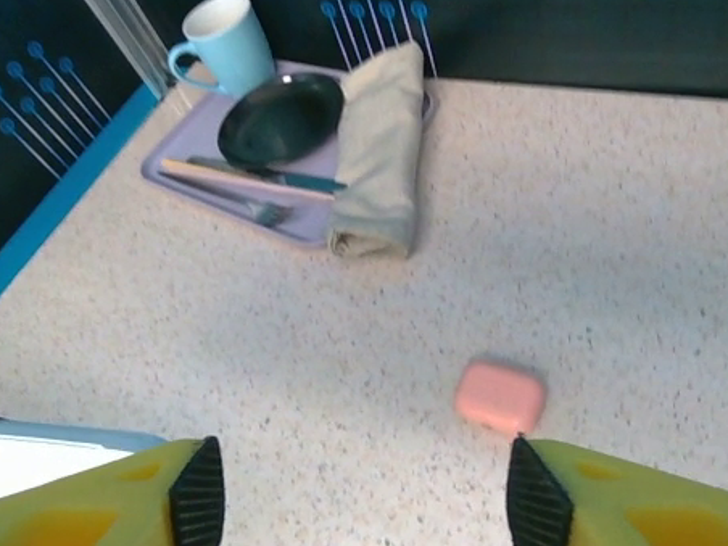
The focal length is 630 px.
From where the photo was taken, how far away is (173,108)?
809 mm

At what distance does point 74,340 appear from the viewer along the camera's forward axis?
24.59 inches

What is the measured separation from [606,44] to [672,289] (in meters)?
0.24

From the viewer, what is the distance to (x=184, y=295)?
0.61m

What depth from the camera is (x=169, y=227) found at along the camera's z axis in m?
0.68

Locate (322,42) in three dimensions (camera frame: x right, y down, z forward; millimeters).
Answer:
(-48, -268, 719)

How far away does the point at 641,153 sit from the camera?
0.54 m

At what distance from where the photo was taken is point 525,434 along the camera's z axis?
43.6 cm

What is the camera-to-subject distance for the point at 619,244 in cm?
50.1

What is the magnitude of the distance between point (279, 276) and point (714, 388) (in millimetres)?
360

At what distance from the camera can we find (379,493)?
0.45 meters

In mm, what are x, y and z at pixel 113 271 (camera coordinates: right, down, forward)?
(-266, -2, 665)

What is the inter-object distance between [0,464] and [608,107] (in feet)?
1.91

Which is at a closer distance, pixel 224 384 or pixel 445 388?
pixel 445 388

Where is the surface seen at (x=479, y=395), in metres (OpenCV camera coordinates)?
(0.080, 0.085, 0.446)

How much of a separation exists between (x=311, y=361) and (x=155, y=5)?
555 mm

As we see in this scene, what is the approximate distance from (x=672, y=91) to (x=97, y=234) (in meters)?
0.62

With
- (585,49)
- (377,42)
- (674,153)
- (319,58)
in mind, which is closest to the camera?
(674,153)

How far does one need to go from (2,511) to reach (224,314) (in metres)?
0.52

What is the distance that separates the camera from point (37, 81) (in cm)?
76.0

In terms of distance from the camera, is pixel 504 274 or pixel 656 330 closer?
pixel 656 330

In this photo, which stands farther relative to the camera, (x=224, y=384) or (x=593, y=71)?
(x=593, y=71)

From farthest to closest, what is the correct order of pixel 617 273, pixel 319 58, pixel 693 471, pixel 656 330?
pixel 319 58
pixel 617 273
pixel 656 330
pixel 693 471
